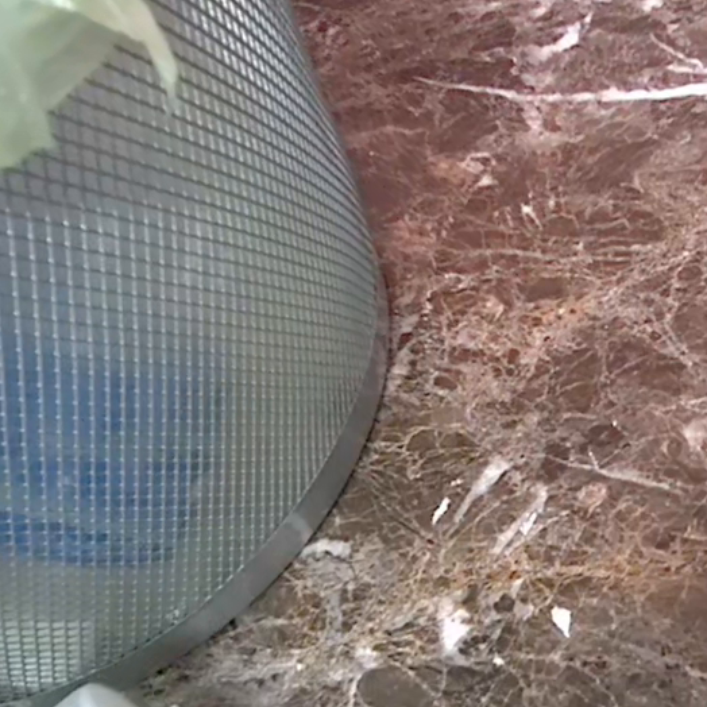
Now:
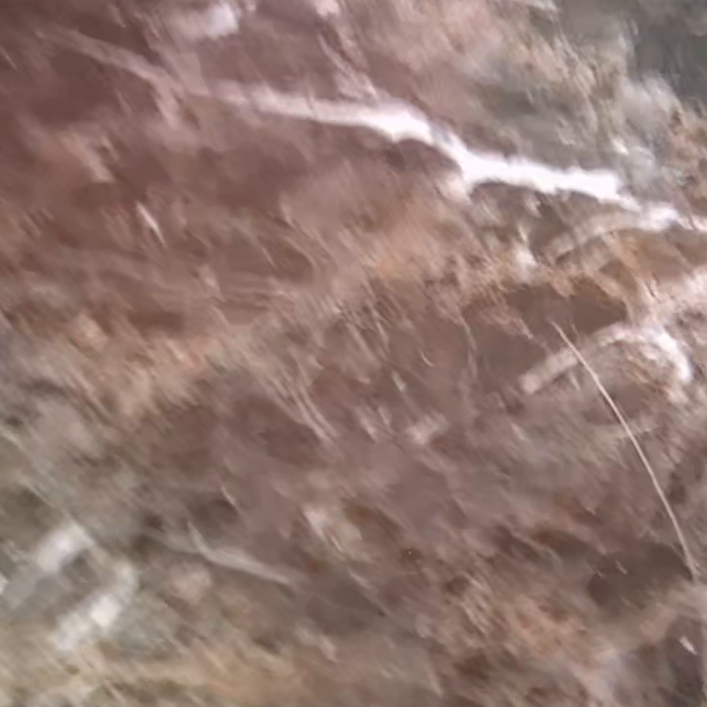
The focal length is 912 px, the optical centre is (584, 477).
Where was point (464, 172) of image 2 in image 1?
out of view
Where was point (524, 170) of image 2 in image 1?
out of view
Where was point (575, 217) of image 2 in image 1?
out of view
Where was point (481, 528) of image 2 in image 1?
out of view
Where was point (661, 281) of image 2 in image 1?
out of view
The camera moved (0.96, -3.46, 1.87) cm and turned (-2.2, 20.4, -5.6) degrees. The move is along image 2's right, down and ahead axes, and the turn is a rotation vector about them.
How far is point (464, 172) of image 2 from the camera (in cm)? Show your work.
Same point in image 1: out of view, so can't triangulate
Estimated depth ≈ 30.5 cm
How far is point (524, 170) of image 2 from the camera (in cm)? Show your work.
Same point in image 1: out of view, so can't triangulate
Estimated depth ≈ 31.2 cm
